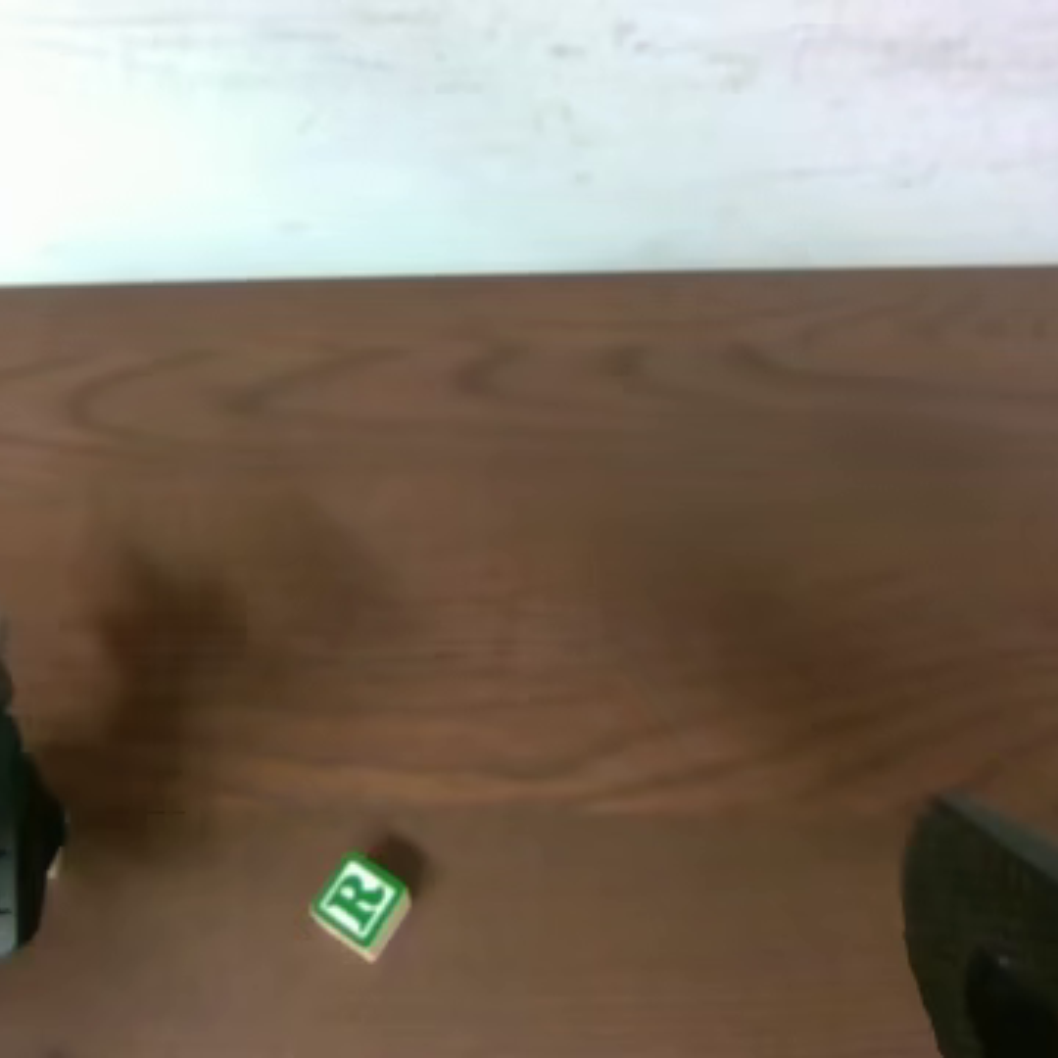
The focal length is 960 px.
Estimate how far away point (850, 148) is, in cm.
57.7
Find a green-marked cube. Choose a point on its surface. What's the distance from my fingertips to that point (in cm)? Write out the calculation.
Where the fingertips would meet: pixel (424, 874), depth ~ 9.5 cm
Green-marked cube: pixel (360, 909), depth ~ 38.8 cm
Ahead = object depth - fingertip depth = 38.8 - 9.5 = 29.3 cm
Right of the fingertips ~ -2.7 cm
Down from the fingertips ~ 12.2 cm
Total distance = sqrt(ahead**2 + right**2 + down**2) = sqrt(29.3**2 + (-2.7)**2 + 12.2**2) = 31.9 cm
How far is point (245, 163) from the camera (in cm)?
59.6
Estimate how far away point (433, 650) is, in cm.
48.3
